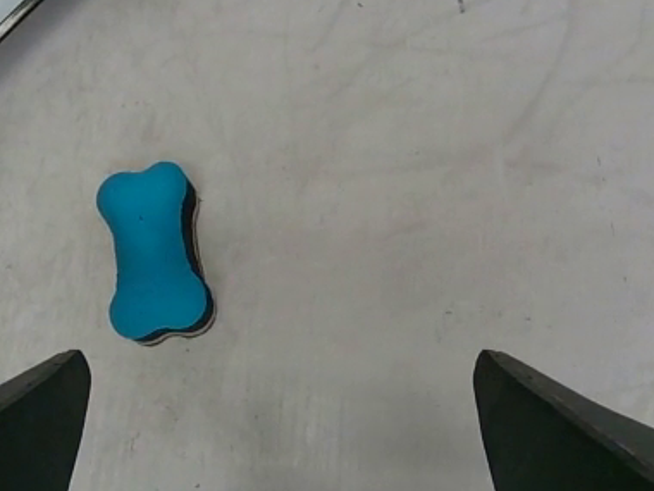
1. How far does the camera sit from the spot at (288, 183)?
295 millimeters
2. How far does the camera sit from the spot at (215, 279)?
281 millimeters
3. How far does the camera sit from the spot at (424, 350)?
262 millimeters
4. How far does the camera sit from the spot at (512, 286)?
268 millimeters
